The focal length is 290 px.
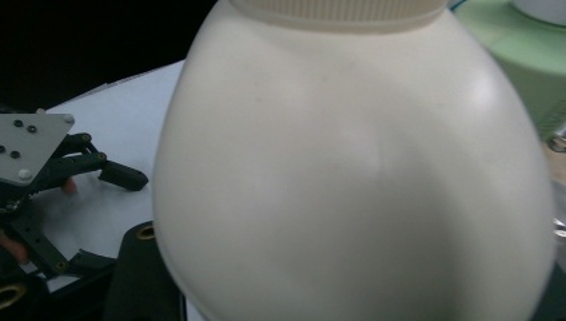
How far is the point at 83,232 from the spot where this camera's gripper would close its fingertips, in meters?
0.26

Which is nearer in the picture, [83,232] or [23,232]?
[23,232]

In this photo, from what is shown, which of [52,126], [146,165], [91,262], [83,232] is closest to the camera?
[52,126]

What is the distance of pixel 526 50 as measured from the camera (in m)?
0.13

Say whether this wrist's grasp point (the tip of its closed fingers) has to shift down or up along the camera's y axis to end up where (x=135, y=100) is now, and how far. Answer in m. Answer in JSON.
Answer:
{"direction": "up", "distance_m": 0.085}

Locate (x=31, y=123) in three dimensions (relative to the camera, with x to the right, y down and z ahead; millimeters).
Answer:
(-166, -24, 190)

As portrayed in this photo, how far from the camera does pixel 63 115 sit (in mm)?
206

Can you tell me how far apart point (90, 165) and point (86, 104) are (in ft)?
0.53

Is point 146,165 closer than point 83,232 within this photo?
No

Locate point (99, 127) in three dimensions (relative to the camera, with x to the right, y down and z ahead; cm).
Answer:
(-22.5, -4.0, 35.4)

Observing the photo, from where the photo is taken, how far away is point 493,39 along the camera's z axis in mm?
138

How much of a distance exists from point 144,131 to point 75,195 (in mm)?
101

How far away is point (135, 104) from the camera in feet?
1.25

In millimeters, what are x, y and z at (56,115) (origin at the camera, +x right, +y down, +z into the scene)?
(-159, -31, 202)

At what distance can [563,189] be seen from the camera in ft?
0.90

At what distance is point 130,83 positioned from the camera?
406 mm

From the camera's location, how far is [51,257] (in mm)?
208

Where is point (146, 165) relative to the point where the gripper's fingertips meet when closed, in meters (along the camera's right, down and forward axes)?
(-0.160, -0.001, 0.208)

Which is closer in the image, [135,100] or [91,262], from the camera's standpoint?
[91,262]

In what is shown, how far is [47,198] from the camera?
0.29 m

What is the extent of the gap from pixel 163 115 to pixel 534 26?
1.168ft

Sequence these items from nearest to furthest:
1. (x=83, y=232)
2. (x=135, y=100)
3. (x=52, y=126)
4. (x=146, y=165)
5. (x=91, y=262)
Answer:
(x=52, y=126), (x=91, y=262), (x=83, y=232), (x=146, y=165), (x=135, y=100)

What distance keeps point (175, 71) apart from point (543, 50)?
0.41 m

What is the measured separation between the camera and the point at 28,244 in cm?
20.3

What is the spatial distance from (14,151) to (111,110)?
0.691 feet
